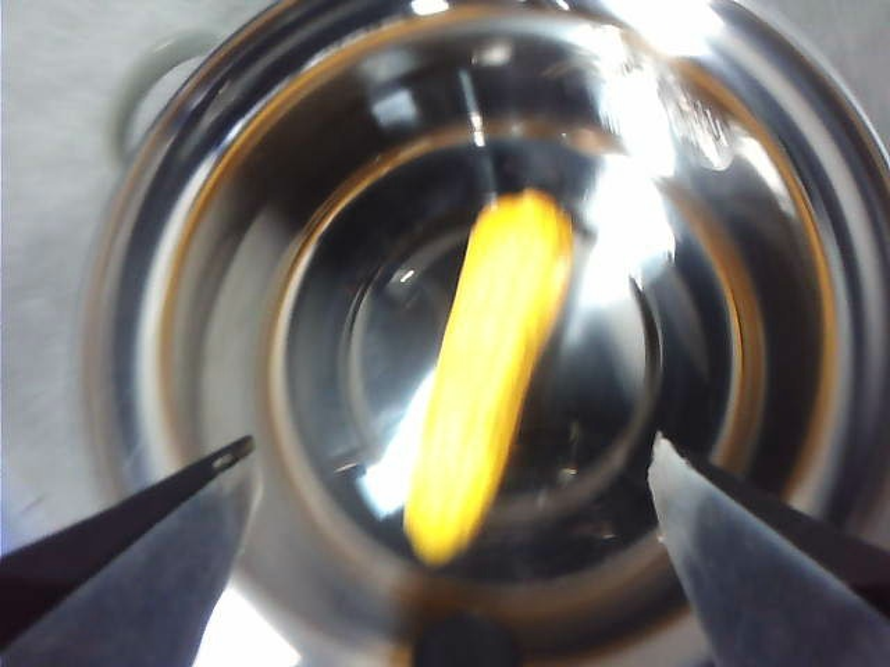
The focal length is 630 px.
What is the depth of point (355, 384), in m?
0.287
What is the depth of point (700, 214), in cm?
24.4
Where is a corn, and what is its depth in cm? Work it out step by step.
Position in the image: (518, 263)
Edges: (437, 365), (525, 389)
Span in pixels = sqrt((525 - 437)^2 + (389 - 365)^2) = 91 px
Actual span: about 3.3 cm
Depth = focal length * actual span / span in pixels = 630 * 3.3 / 91 = 22.8 cm
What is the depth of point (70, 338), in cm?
34.4
